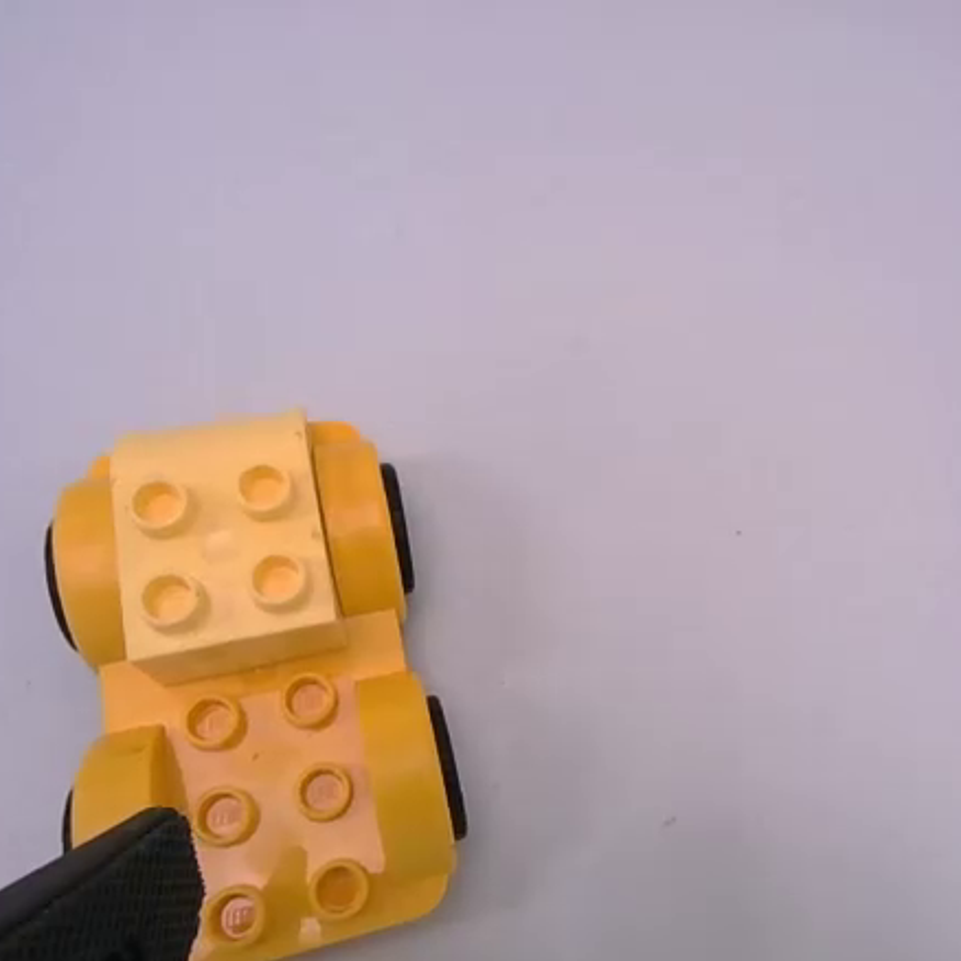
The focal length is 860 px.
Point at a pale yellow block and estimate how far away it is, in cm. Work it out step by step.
Position in the image: (218, 521)
Edges: (202, 426), (239, 667)
Apparent size = sqrt((239 - 202)^2 + (667 - 426)^2) = 244 px
Physical size ≈ 4.1 cm
Depth = focal length * physical size / apparent size = 860 * 4.1 / 244 = 14.5 cm
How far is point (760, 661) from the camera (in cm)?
19.1
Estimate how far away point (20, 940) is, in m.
0.07
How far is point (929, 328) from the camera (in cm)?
23.7
